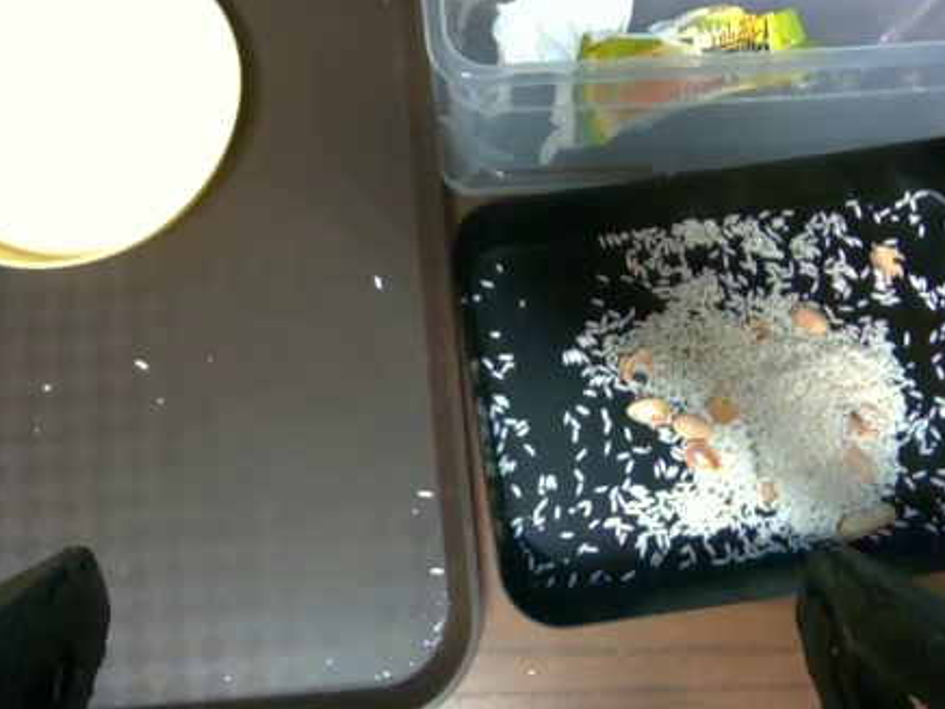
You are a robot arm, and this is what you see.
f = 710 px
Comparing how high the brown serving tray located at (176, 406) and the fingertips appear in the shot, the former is higher.
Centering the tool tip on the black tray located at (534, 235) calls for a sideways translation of 4.6 cm right.
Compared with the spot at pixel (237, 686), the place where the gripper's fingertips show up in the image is higher.
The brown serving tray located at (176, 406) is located 27.9 cm from the end effector's fingertips.
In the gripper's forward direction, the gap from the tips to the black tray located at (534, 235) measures 27.1 cm.
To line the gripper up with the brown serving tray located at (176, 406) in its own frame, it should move 12.9 cm left and 9.6 cm down.
